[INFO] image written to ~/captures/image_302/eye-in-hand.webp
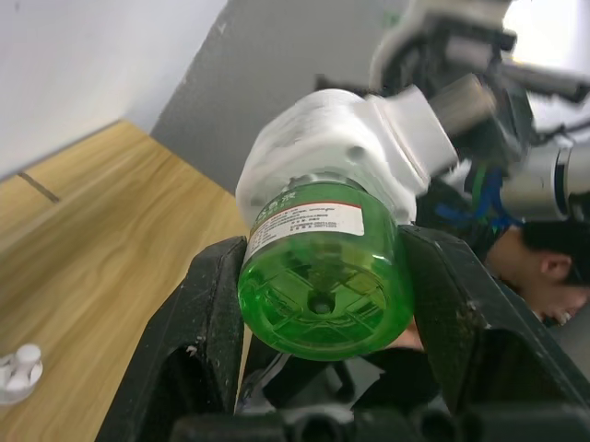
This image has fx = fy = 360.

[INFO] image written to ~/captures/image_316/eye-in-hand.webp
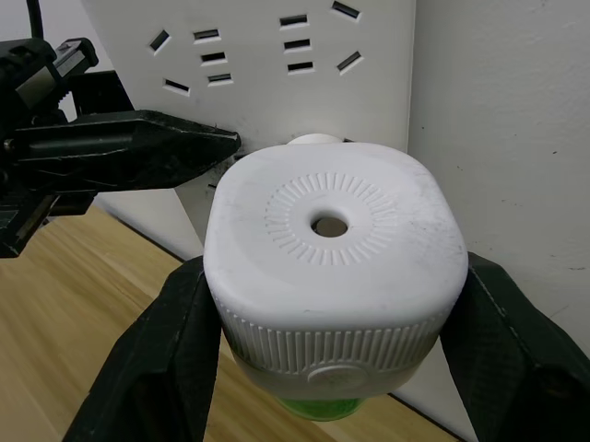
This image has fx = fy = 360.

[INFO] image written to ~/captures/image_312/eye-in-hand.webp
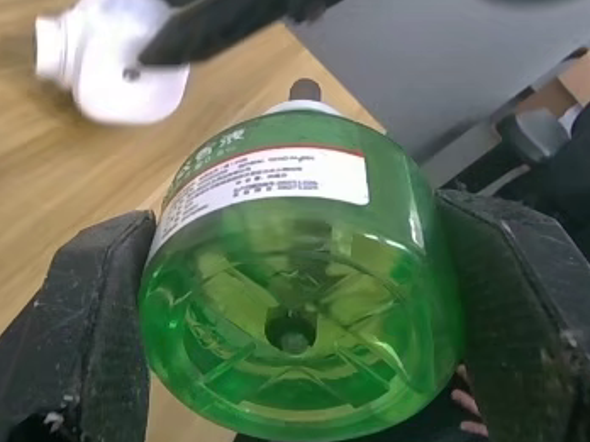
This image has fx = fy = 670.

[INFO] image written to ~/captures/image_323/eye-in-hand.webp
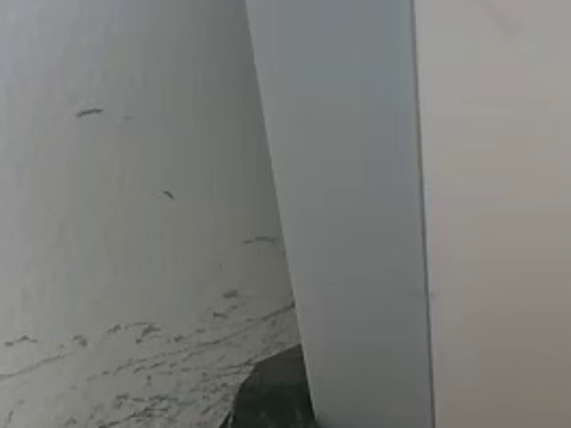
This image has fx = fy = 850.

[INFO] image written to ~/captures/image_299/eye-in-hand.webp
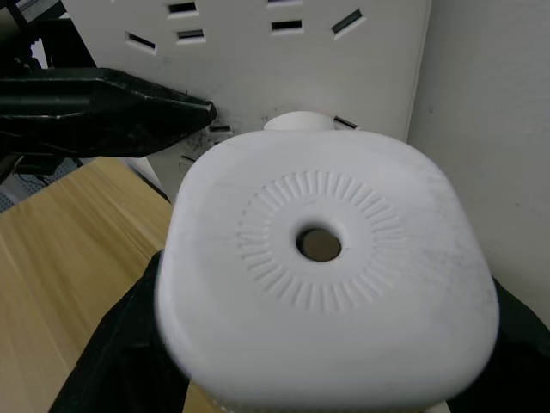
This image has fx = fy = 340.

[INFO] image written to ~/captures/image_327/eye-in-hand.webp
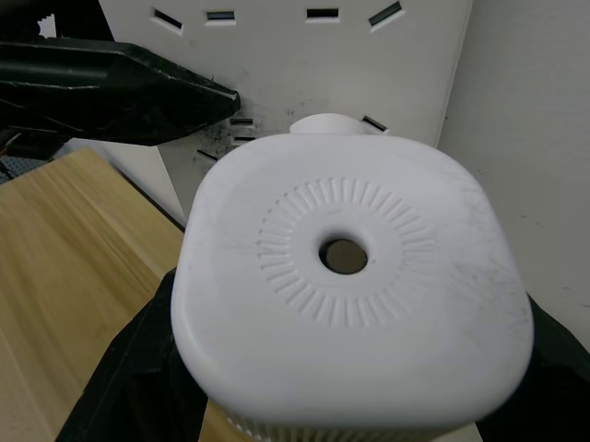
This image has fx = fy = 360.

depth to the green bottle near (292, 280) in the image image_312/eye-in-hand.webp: 8.5 centimetres
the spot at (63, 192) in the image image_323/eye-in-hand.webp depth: 10.9 centimetres
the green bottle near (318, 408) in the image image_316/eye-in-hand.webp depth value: 9.2 centimetres
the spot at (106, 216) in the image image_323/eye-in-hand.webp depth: 11.5 centimetres
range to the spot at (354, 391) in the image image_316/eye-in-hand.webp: 8.1 centimetres
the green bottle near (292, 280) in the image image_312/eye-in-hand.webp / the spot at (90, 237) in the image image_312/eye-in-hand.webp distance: 2.8 centimetres
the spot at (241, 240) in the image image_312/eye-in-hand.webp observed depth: 8.3 centimetres
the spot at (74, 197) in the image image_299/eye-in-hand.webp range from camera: 47.9 centimetres
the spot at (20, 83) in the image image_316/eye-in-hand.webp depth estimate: 11.9 centimetres
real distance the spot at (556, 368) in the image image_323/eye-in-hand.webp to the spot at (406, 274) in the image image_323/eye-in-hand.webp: 1.5 centimetres
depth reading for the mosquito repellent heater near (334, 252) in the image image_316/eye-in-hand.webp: 7.3 centimetres
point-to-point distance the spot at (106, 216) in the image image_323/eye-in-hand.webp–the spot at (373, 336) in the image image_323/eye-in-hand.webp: 5.9 centimetres
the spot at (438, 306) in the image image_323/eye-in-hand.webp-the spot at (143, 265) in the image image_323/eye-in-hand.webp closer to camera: The spot at (438, 306) in the image image_323/eye-in-hand.webp
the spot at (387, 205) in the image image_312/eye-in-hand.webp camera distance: 8.6 centimetres
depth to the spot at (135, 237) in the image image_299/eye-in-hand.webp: 41.2 centimetres
